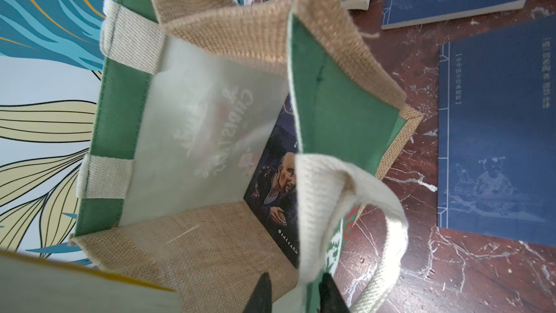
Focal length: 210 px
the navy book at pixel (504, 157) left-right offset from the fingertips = Right by 0.19 metres
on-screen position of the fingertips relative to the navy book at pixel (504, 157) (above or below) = Below
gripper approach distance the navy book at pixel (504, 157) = 0.12 metres
